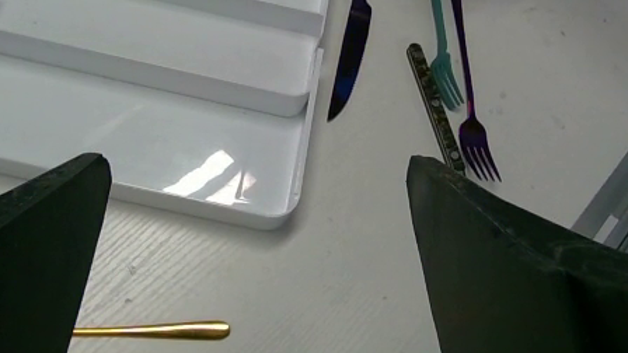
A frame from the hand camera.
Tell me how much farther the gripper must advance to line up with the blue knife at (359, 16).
Approx. 28.5 cm.

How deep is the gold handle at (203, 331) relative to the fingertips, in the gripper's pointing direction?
The gold handle at (203, 331): 3.2 cm.

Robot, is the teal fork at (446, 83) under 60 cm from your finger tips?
Yes

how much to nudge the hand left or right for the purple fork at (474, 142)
Close to 16.5 cm right.

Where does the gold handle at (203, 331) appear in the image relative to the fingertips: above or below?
In the image, the gold handle at (203, 331) is below the fingertips.

